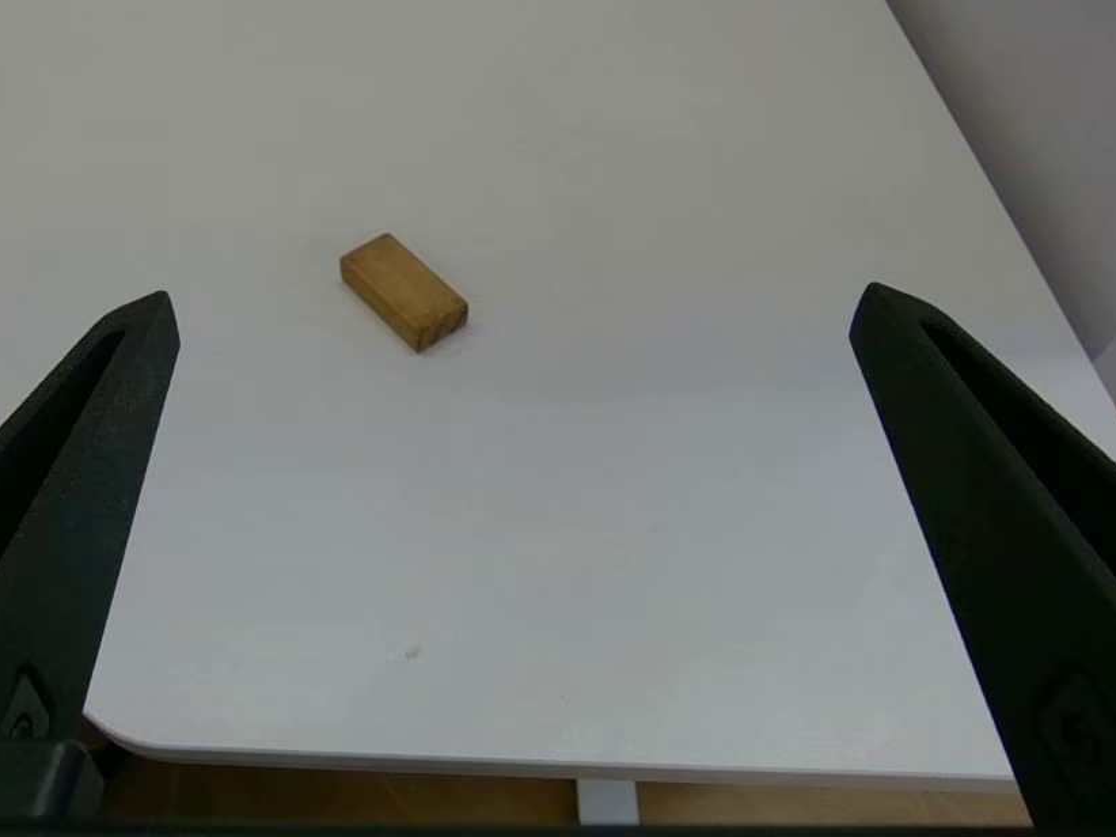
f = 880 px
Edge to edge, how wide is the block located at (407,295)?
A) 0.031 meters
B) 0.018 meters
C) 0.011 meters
A
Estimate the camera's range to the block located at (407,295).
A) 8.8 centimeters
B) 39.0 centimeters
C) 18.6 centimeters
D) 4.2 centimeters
B
